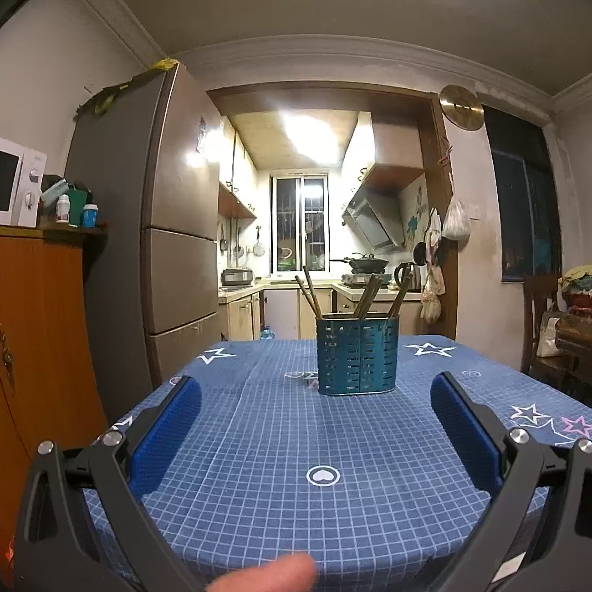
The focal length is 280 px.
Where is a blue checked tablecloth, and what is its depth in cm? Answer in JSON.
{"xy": [270, 456], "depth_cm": 30.0}
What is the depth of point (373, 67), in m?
1.311
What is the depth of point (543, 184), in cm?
153.2
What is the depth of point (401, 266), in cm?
186.5
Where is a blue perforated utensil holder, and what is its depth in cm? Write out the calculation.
Position in the image: (357, 355)
Endpoints: (317, 354), (397, 353)
Size in the image = √((397 − 317)² + (354 − 353)²) = 80 px
Actual size ≈ 14.2 cm
Depth = focal length × actual size / size in the image = 280 × 14.2 / 80 = 49.7 cm
